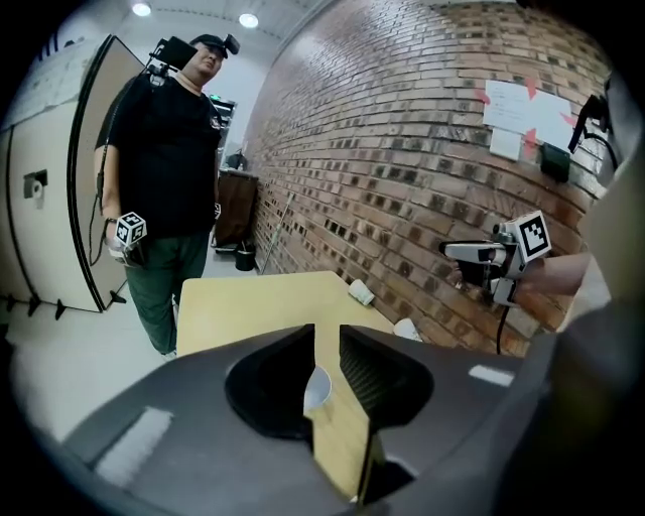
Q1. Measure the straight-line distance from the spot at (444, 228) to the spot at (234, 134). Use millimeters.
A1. 5463

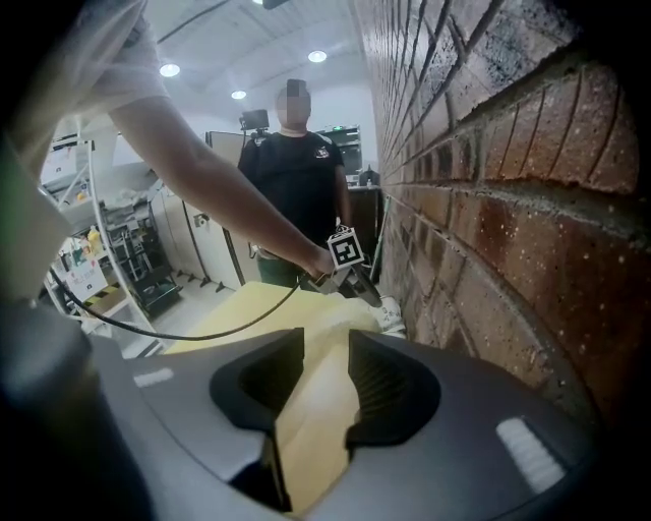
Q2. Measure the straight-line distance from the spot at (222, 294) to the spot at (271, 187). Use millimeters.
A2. 1842

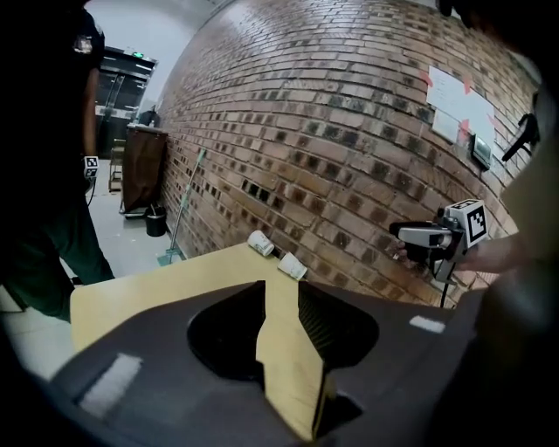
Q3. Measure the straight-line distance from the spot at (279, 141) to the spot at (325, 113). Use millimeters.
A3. 197

